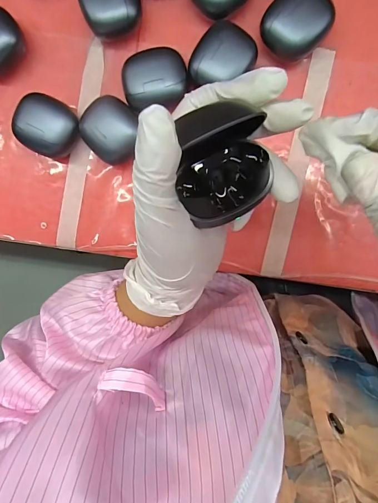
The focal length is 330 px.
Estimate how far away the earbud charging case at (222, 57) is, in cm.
28.3
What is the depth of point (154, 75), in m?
0.27
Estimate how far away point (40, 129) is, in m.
0.29
